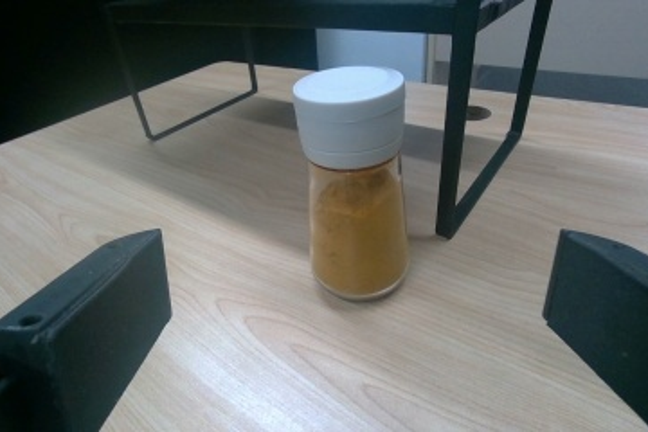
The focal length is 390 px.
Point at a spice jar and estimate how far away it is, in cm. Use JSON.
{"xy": [346, 98], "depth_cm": 20.1}
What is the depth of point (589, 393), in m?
0.21
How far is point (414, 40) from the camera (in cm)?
172.3
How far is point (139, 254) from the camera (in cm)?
7.8
